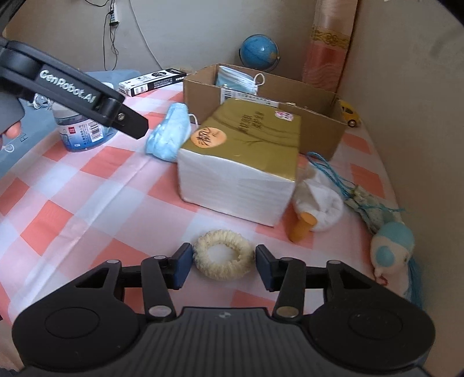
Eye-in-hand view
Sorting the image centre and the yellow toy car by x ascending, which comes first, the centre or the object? the centre
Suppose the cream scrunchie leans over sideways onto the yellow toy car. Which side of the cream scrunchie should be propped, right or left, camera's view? right
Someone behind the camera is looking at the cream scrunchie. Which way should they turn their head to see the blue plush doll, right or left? right
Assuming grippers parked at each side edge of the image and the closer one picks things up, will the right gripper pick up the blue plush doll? yes
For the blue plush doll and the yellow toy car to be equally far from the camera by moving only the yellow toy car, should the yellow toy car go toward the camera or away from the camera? toward the camera
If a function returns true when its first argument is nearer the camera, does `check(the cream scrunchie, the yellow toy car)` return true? yes
